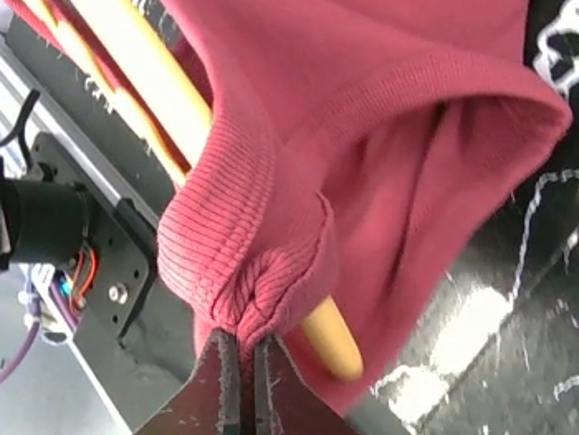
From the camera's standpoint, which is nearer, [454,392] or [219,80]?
[219,80]

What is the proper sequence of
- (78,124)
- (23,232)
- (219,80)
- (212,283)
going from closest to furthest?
(212,283) < (219,80) < (23,232) < (78,124)

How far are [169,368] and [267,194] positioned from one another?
30.5cm

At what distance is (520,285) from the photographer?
283mm

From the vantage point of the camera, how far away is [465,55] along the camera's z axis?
0.250m

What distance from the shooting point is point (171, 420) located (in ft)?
0.292

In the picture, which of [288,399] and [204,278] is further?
[204,278]

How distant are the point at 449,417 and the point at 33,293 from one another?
0.388 m

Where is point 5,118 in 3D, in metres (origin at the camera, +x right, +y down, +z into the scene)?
(-0.268, -0.094, 0.605)

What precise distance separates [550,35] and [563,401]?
15.4 centimetres

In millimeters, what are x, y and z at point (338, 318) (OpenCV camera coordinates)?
(13, 27, 171)

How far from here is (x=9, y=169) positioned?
0.569 meters

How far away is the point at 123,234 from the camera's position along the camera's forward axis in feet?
1.497

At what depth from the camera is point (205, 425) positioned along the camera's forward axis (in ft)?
0.286

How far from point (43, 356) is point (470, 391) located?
1.225 ft

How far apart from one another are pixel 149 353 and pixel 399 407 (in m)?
0.192

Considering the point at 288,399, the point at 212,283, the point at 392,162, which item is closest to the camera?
the point at 288,399

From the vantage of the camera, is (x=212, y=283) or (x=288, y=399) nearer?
(x=288, y=399)

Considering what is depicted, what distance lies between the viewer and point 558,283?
0.273m

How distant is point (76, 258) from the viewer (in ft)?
1.580

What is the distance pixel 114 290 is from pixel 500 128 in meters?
0.283

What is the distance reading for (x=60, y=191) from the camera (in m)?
0.468

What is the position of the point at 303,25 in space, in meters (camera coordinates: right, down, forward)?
(0.004, -0.063, 0.220)
